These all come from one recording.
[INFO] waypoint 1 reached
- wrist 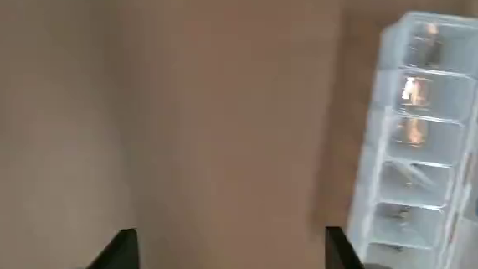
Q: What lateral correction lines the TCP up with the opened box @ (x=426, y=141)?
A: 0.251 metres right
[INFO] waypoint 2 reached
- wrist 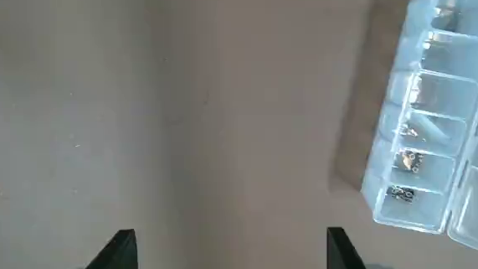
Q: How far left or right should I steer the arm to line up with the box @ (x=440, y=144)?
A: 0.280 metres right
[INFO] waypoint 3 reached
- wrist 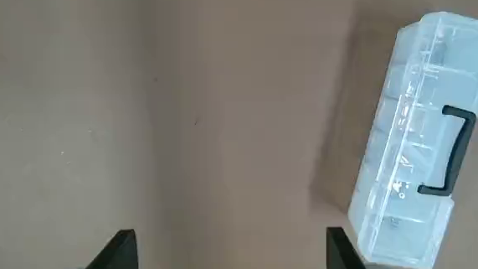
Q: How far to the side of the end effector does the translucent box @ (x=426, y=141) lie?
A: 0.256 metres right
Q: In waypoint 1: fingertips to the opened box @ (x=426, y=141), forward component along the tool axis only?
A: 0.295 metres
